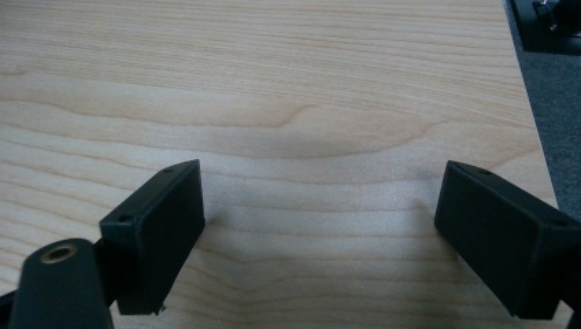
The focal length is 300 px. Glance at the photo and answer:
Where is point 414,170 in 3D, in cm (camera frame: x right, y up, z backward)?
(4.7, -0.2, -11.3)

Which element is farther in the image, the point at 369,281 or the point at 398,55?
the point at 398,55

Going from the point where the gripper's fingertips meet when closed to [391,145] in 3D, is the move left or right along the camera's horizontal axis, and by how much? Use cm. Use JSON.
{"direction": "right", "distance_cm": 3.1}

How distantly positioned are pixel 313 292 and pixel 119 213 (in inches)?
2.44

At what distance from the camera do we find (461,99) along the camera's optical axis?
12.8cm

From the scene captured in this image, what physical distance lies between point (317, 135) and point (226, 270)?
2.42 inches

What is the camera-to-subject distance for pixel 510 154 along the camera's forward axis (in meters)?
0.115

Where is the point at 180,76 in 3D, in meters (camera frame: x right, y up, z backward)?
(-0.051, 0.041, -0.138)

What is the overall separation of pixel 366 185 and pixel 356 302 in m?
0.040

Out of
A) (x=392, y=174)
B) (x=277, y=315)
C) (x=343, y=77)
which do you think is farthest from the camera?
(x=343, y=77)

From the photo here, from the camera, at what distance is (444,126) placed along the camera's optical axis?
0.122m

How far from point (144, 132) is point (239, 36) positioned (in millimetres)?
67

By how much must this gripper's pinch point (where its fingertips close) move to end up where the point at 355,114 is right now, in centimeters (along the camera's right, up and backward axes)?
(1.9, 2.8, -1.3)

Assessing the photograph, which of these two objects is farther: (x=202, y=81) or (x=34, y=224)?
(x=202, y=81)

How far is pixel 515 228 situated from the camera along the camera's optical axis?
0.210ft

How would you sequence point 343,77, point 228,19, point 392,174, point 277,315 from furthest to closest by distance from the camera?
point 228,19
point 343,77
point 392,174
point 277,315

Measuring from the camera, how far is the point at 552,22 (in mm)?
1029

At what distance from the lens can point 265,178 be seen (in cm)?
11.3

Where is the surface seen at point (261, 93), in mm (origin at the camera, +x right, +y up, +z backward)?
(-13, 31, -132)

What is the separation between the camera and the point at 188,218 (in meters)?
0.081

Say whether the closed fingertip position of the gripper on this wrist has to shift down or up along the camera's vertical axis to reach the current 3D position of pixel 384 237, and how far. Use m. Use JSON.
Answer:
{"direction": "down", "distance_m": 0.019}

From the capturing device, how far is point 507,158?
114 mm

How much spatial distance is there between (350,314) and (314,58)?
109mm

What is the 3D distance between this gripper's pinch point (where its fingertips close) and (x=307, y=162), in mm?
8

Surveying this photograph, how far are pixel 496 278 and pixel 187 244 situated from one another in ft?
0.256

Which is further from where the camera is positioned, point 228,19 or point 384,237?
point 228,19

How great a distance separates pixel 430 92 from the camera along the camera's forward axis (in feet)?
0.426
